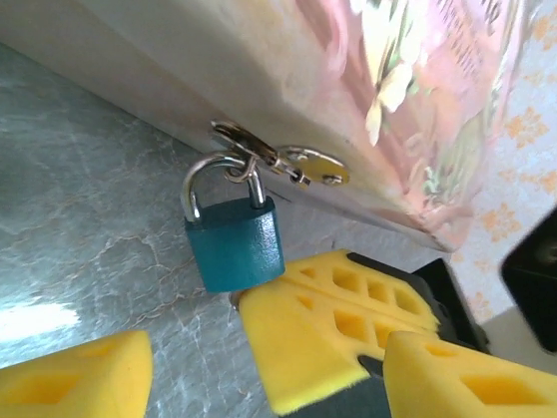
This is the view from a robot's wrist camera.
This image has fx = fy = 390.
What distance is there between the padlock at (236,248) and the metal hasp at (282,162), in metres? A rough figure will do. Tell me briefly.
The estimated distance from the metal hasp at (282,162) to the padlock at (236,248) is 0.03 metres.
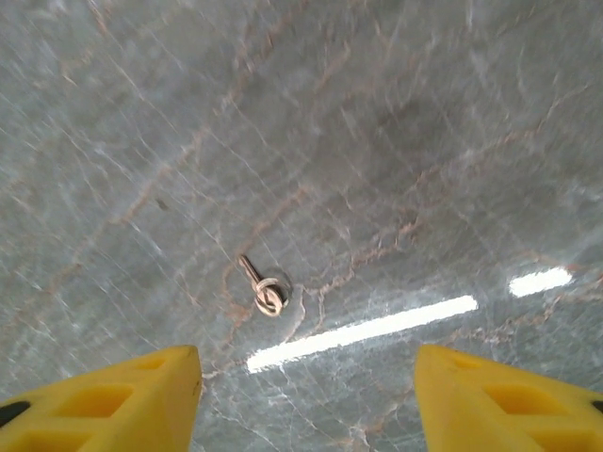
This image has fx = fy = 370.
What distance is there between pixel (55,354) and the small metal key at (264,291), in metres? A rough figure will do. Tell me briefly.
The estimated distance from the small metal key at (264,291) to pixel (55,354) is 0.15 metres.
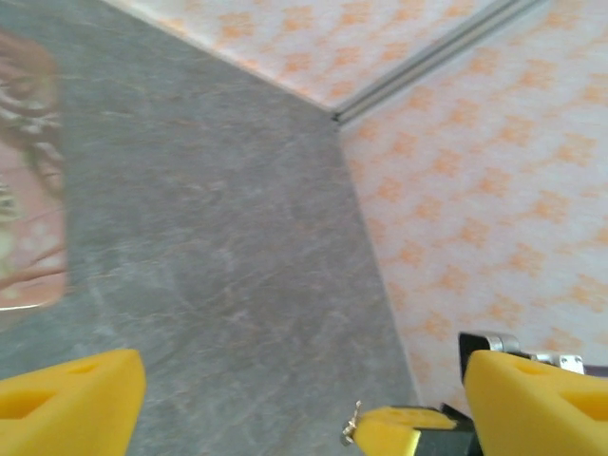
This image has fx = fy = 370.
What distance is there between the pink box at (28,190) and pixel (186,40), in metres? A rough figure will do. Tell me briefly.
The estimated distance from pixel (186,40) to the pink box at (28,190) is 0.40 metres.
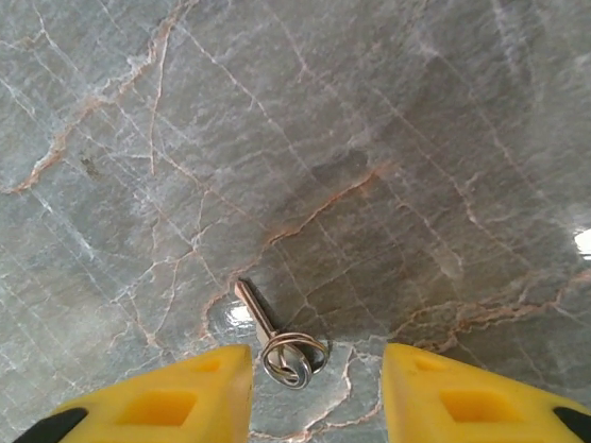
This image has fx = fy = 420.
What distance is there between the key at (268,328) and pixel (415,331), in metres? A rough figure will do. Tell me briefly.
The estimated distance from pixel (415,331) to the key at (268,328) is 0.03 metres.
